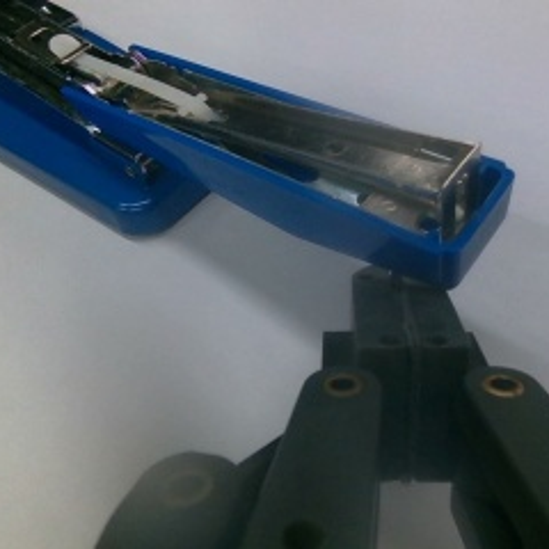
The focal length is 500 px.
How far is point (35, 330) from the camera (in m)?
0.123
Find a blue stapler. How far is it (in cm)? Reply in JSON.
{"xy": [136, 131], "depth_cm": 12.2}
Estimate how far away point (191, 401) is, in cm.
11.3
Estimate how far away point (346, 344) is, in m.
0.082
